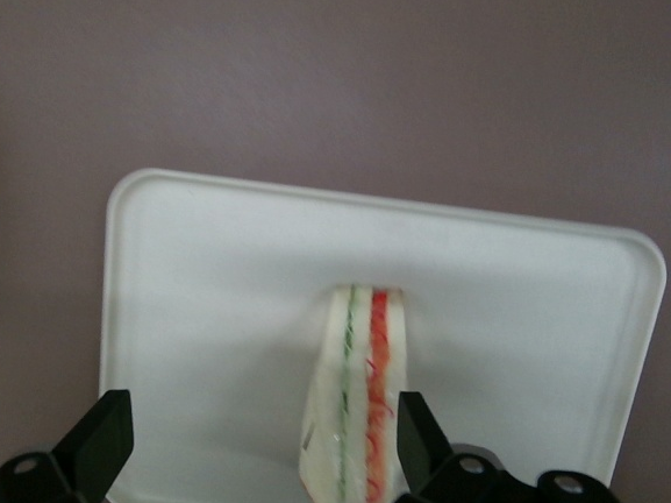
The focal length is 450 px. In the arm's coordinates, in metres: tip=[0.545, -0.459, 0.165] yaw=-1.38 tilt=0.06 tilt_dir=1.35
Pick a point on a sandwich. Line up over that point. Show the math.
Sandwich: at (359, 404)
Going straight down, the gripper lands at: (295, 294)
Gap right in the picture ≈ 0.042 m
Gap up in the picture ≈ -0.054 m
Picture right, in the arm's axes = (cos(yaw), sin(yaw)) = (cos(-1.38), sin(-1.38)) = (0.190, -0.982)
Picture up, in the arm's axes = (-sin(yaw), cos(yaw)) = (0.982, 0.190)
Move = gap right × picture right + gap up × picture up = 0.042 × (0.190, -0.982) + (-0.054) × (0.982, 0.190) = (-0.045, -0.052) m
Target = tip + move = (0.545, -0.459) + (-0.045, -0.052) = (0.500, -0.511) m
Distance to move = √((-0.045)² + (-0.052)²) = 0.069 m
Already lined up (within 0.02 m)? 0.069 ≥ 0.02, so no
